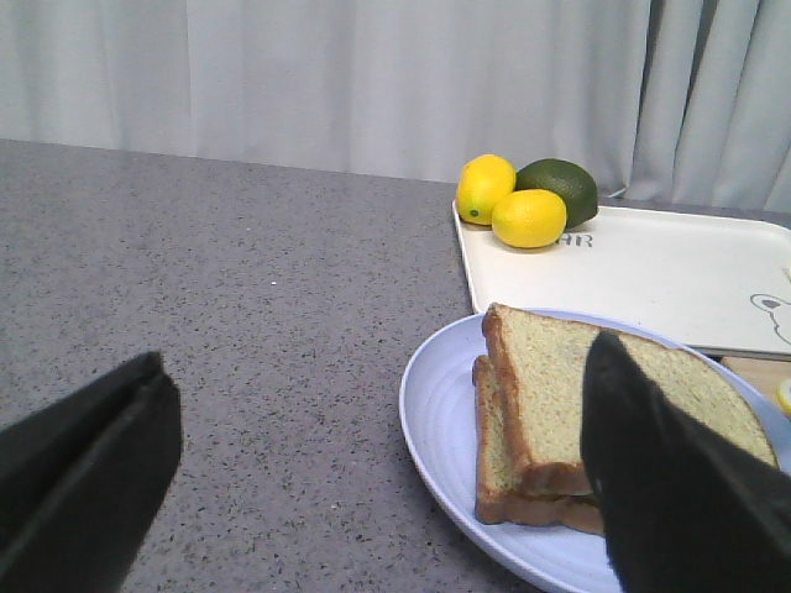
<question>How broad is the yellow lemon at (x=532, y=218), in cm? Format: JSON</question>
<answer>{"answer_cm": 6.8}</answer>
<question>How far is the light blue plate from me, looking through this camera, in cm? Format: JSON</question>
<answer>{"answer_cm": 37.1}</answer>
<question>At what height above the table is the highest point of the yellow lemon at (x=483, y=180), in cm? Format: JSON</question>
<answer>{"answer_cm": 6.4}</answer>
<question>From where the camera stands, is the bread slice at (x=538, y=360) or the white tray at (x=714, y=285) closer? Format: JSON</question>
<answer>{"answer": "bread slice"}</answer>
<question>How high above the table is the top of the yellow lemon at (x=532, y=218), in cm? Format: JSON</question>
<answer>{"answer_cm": 5.3}</answer>
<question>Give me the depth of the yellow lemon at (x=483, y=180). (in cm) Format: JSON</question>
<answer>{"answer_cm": 59.7}</answer>
